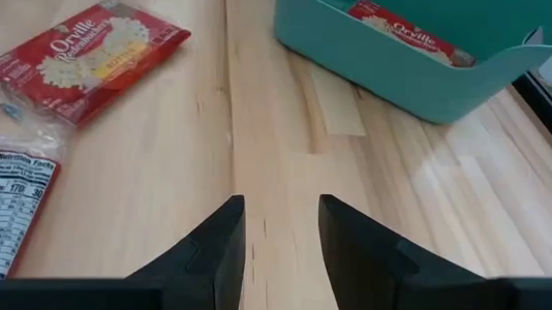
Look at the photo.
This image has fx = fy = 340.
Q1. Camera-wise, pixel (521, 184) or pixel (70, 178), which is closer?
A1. Pixel (70, 178)

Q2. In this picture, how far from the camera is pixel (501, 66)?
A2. 300 mm

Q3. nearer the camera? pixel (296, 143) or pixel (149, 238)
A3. Pixel (149, 238)

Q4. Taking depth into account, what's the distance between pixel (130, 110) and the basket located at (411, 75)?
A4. 268 mm

